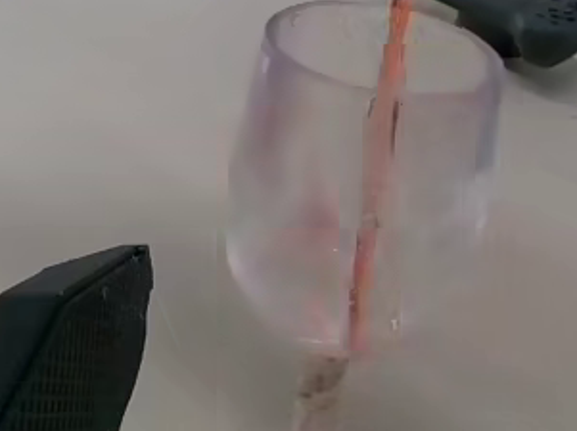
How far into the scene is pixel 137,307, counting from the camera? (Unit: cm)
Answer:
9.8 cm
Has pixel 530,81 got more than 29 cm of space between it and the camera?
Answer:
Yep
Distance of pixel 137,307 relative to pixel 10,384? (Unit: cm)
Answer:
3.3 cm
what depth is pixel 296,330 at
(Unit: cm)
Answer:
21.9 cm
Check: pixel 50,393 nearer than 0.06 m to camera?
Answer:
Nope
